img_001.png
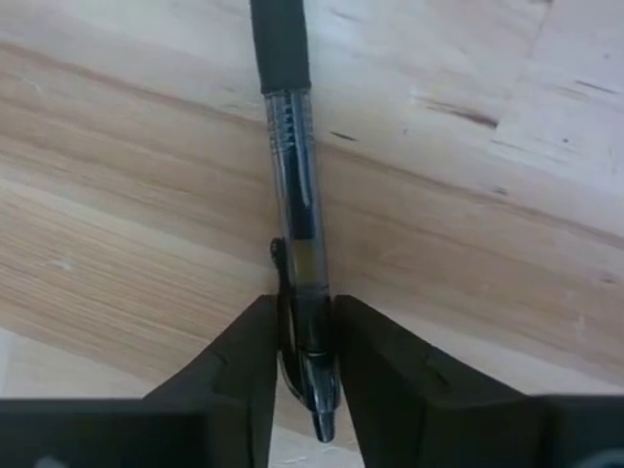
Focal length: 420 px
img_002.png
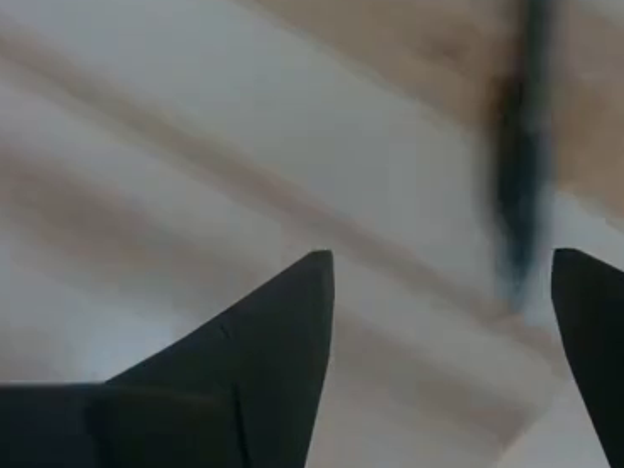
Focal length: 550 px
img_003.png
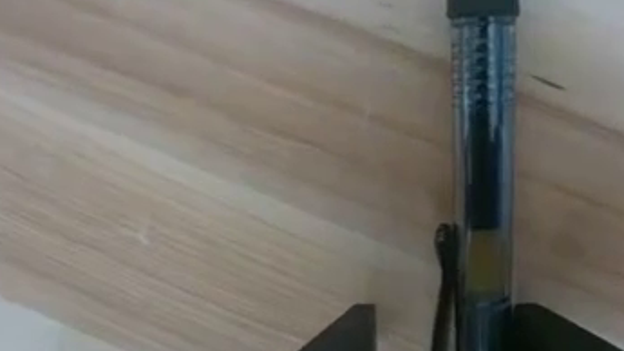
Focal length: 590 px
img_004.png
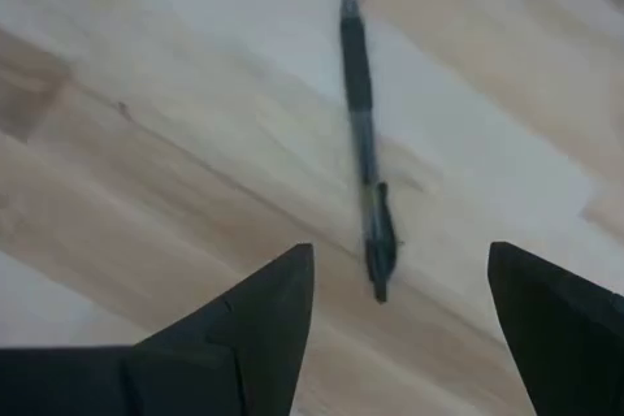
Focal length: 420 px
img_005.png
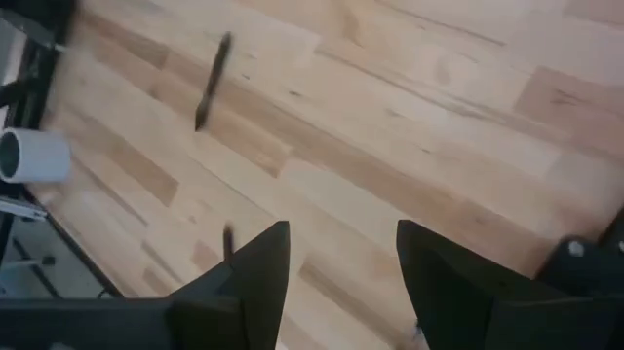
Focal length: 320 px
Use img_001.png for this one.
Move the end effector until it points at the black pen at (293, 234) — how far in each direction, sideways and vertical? left: 0.5 centimetres, up: 2.4 centimetres
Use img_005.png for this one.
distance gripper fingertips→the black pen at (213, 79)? 40.4 centimetres
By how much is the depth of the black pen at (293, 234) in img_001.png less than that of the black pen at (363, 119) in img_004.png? 11.0 centimetres
